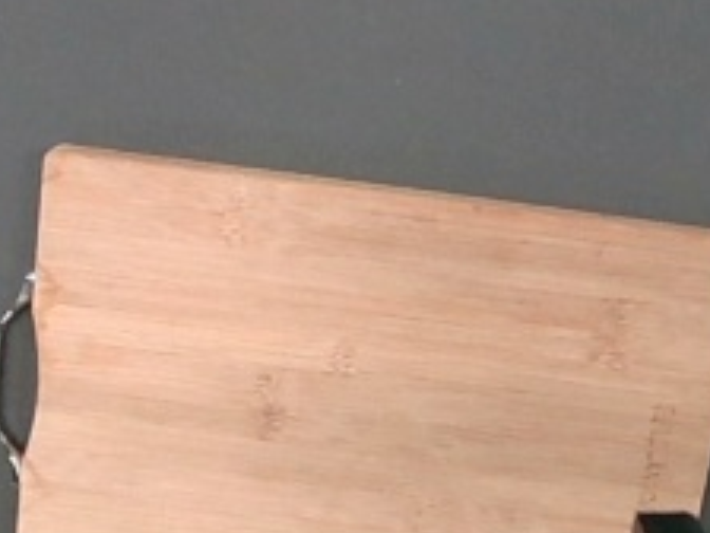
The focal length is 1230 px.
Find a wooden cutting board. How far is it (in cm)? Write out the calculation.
Pixel: (369, 420)
Opposite edges: (40, 378), (709, 465)
Size in the image = √((709 - 40)² + (465 - 378)²) = 675 px
Physical size ≈ 32.6 cm
Distance from the camera = focal length · physical size / size in the image = 1230 · 32.6 / 675 = 59.4 cm
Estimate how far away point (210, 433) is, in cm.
59.7
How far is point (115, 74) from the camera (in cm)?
57.5
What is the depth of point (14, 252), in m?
0.593
